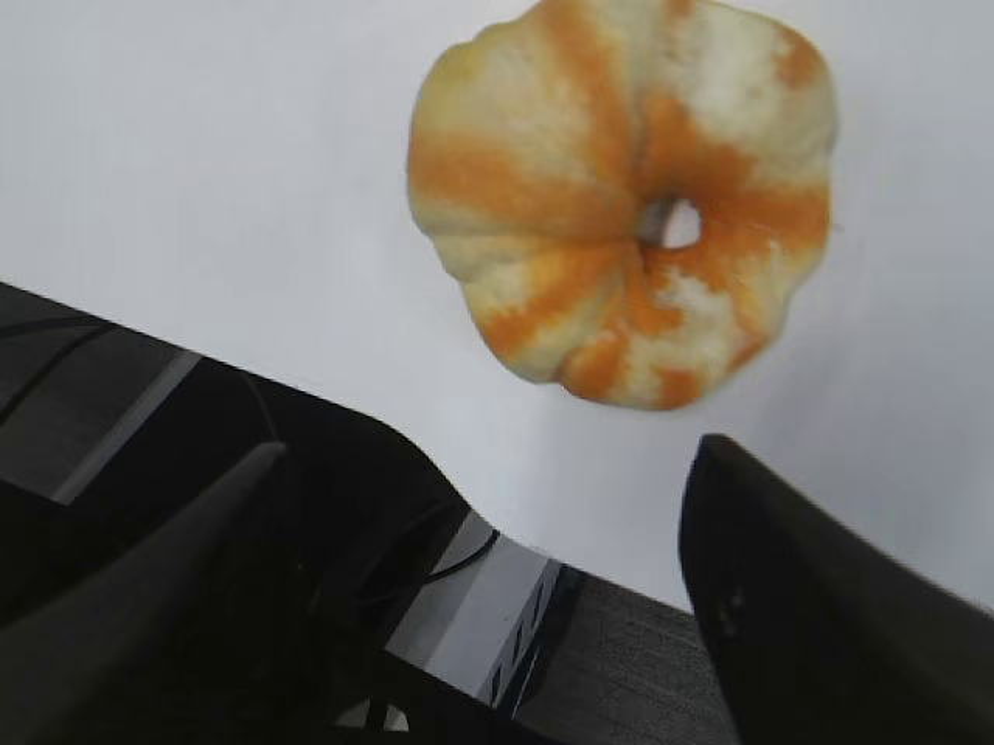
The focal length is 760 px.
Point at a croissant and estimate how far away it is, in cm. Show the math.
Location: (612, 187)
Edge pixels: (410, 205), (831, 205)
Span in the image = 831 - 410 = 421 px
Physical span ≈ 9.6 cm
Distance = focal length * physical span / span in the image = 760 * 9.6 / 421 = 17.3 cm
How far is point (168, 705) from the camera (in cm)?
7.6
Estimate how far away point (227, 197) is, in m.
0.23
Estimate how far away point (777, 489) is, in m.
0.10
